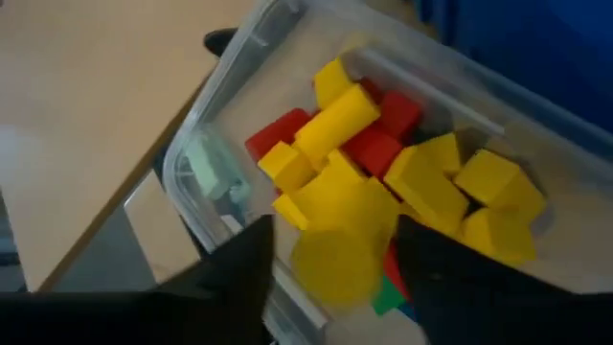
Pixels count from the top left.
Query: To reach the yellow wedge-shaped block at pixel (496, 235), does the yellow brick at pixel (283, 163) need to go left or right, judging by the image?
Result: right
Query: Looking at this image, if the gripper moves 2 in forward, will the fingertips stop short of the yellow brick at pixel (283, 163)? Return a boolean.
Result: true
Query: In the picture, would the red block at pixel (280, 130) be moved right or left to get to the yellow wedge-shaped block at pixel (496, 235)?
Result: right
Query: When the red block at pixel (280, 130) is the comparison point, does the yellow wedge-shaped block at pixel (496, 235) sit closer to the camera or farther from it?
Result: closer
